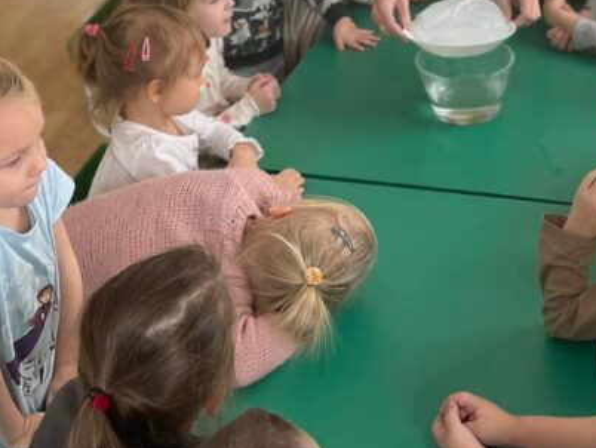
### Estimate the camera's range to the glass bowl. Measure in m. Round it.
2.9

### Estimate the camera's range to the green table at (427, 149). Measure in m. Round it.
2.8

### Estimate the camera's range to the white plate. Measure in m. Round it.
2.8

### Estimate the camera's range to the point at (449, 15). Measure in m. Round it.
2.9

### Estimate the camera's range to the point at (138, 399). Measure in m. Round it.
2.0

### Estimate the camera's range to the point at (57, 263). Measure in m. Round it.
2.4

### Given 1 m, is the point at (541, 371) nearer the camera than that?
No

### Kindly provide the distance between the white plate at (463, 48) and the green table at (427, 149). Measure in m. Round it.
0.2

